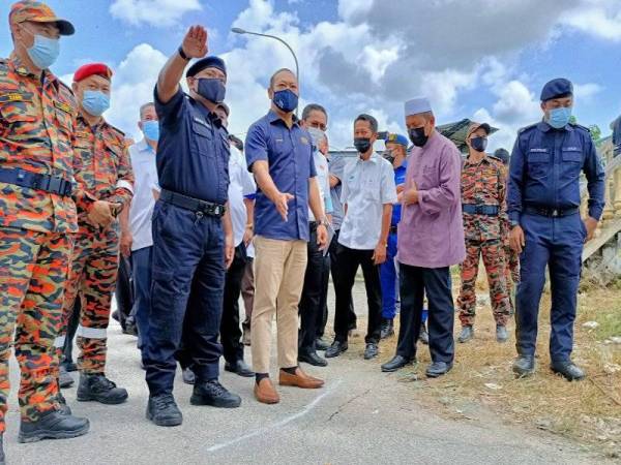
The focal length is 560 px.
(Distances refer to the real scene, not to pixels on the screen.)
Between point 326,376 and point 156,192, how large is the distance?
74.6 inches

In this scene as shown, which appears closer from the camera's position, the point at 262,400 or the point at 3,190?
the point at 3,190

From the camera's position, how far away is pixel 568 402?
11.8ft

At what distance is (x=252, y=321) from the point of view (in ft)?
12.6

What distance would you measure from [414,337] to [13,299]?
3065mm

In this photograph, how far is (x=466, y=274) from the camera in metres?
5.91

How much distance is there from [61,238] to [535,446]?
264 cm

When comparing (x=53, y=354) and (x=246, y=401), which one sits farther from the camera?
(x=246, y=401)

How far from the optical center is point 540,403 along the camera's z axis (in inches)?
141

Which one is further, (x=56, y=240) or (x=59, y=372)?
(x=59, y=372)

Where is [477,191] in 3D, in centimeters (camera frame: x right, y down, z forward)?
(181, -44, 609)

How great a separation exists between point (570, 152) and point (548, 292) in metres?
4.10

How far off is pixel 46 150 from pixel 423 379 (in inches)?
119

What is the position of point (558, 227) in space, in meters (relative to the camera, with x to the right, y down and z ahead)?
(1.87, -0.04, 4.23)

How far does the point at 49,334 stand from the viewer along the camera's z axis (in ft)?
9.27

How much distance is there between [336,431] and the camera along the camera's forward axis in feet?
10.1

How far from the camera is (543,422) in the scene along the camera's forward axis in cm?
327

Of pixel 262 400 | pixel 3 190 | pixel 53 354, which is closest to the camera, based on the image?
pixel 3 190

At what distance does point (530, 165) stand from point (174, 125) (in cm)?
276

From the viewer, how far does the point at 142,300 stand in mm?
4008

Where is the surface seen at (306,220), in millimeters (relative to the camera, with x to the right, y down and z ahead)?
(-26, -84, 3973)

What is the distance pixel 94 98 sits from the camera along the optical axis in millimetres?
3520

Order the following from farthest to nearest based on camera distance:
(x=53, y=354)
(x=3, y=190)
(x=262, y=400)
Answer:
(x=262, y=400)
(x=53, y=354)
(x=3, y=190)
